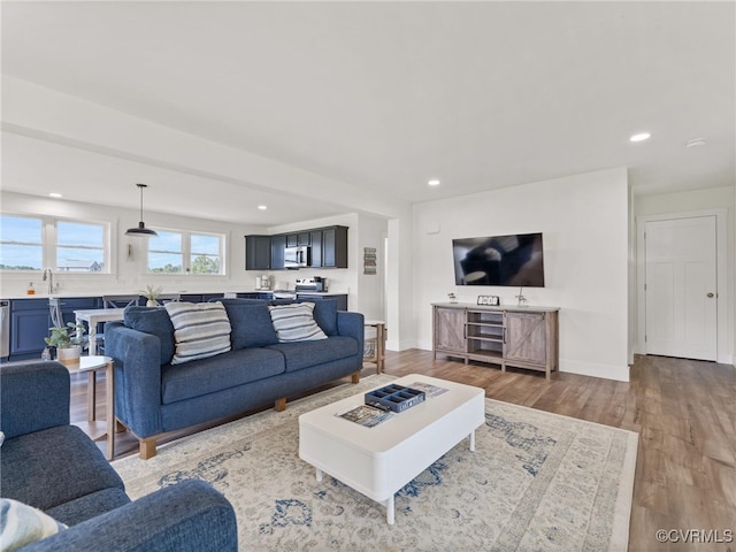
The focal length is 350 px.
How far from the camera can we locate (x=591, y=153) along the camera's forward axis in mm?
3400

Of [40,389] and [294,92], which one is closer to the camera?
[40,389]

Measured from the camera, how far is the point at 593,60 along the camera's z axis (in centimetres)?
196

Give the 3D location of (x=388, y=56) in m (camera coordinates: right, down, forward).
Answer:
(0.11, -1.23, 1.95)

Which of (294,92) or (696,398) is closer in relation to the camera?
(294,92)

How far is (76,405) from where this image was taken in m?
3.04

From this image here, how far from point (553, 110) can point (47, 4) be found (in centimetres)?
299

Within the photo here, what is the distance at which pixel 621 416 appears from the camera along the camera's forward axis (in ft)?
9.15

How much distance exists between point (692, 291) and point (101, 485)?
6.40 m

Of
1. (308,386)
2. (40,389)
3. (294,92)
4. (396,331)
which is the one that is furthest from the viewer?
(396,331)

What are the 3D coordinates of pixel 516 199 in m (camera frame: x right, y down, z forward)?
(1.99, -1.02, 4.61)

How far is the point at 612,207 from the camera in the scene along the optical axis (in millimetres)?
3881

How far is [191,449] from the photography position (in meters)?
2.27

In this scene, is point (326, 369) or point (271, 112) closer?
point (271, 112)

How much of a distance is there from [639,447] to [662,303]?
3.67m

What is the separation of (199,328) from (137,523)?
7.43 feet

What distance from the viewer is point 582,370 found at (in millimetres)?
4070

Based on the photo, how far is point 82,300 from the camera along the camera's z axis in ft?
16.5

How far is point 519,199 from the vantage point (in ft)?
15.0

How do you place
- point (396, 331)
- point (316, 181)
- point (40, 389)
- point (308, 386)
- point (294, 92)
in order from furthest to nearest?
point (396, 331) > point (316, 181) > point (308, 386) > point (294, 92) > point (40, 389)

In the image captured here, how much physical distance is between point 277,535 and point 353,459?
1.46ft

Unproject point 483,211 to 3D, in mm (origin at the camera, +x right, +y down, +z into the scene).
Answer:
(1641, -923, 4906)

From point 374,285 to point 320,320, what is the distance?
122 inches
